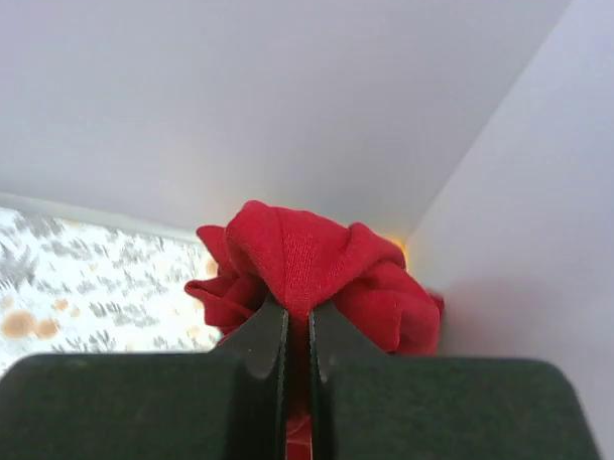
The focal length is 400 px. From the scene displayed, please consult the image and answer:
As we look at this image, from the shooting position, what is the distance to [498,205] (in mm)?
381

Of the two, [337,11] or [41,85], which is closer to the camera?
[337,11]

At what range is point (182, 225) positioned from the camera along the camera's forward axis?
679 millimetres

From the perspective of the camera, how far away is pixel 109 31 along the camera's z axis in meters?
0.401

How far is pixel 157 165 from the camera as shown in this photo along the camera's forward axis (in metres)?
0.563

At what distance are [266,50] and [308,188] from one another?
0.213m

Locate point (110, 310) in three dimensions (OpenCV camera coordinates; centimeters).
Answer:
(-29.2, 12.0, 58.3)

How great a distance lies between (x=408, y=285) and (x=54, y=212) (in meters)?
0.693

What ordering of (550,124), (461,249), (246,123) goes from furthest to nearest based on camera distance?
(246,123)
(461,249)
(550,124)

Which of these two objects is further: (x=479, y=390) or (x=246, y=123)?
(x=246, y=123)

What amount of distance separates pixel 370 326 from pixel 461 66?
345mm

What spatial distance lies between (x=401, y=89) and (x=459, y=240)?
18.1cm

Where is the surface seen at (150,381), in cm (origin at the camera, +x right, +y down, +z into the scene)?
(-1.3, 1.3, 3.2)

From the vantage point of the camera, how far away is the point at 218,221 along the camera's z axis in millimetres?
659

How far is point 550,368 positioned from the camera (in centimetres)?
3.4

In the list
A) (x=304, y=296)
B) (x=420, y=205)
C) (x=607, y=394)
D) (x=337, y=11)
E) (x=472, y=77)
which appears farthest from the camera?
(x=420, y=205)

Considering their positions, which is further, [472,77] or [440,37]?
[472,77]

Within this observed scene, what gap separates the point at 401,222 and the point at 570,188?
319 mm

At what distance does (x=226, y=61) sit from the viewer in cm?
41.2

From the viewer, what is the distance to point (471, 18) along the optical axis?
1.125ft

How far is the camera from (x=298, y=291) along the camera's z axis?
11.0 centimetres

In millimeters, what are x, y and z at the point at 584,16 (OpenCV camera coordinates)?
(212, -164, 303)

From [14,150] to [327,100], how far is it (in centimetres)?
47.7
